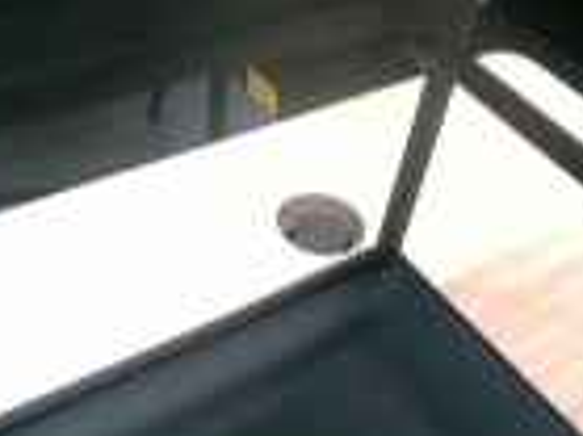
[request] Is pixel column 148, row 291 nearer the camera than pixel column 434, row 215, or is it the reverse?
A) pixel column 148, row 291
B) pixel column 434, row 215
[reply] A) pixel column 148, row 291
[request] Depth to pixel column 85, row 337, please.
A) 25 cm
B) 41 cm
[reply] B) 41 cm
[request] Tell me the distance from the viewpoint to pixel column 31, row 371.
A) 84 cm
B) 18 cm
C) 39 cm
D) 181 cm
[reply] C) 39 cm
[request] is the camera less than 30 cm away from pixel column 501, row 391
A) Yes
B) No
[reply] B) No
[request] Length of the straight line joining pixel column 488, row 417 and pixel column 434, row 215?
A) 3 cm
B) 1 cm
C) 7 cm
D) 15 cm
[reply] D) 15 cm
[request] Give me the range from the camera to pixel column 488, row 417.
A) 40 cm
B) 19 cm
[reply] A) 40 cm
[request] how far away is pixel column 442, row 371 from the camera in this shot
A) 41 cm
B) 61 cm
[reply] A) 41 cm
